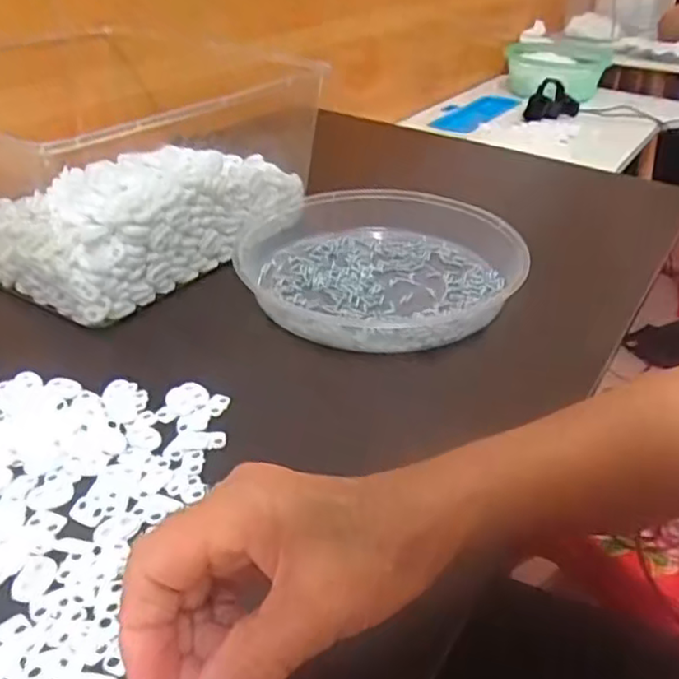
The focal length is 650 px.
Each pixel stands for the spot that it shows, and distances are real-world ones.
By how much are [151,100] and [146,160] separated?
0.321m

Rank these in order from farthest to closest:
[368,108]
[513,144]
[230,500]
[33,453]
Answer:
[368,108]
[513,144]
[33,453]
[230,500]

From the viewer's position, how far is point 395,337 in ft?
1.561

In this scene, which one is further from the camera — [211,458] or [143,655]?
[211,458]

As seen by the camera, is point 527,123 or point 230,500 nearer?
point 230,500

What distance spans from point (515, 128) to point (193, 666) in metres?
1.293

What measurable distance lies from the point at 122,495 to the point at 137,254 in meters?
0.203

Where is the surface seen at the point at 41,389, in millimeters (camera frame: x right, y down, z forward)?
(-188, 32, 426)

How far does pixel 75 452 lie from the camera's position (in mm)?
377

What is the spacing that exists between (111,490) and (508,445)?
21.5 centimetres

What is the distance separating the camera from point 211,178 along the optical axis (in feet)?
1.710

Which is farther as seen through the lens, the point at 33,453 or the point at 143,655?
the point at 33,453

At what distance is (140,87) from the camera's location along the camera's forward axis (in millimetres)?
801

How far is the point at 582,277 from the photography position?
1018 millimetres

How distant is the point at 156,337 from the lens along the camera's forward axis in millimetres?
516

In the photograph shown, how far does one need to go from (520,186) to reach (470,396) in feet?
1.639

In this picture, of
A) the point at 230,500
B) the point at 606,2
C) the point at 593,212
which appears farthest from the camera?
the point at 606,2

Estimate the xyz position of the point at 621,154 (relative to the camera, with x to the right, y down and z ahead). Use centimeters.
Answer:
(60.1, -39.3, 134.8)

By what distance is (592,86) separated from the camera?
4.803 feet

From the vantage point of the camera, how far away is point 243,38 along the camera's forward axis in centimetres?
118.3

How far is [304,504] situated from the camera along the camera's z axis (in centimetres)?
21.6

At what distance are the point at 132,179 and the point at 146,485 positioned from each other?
27.0 centimetres

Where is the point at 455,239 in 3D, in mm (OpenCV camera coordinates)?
(112, -96, 619)
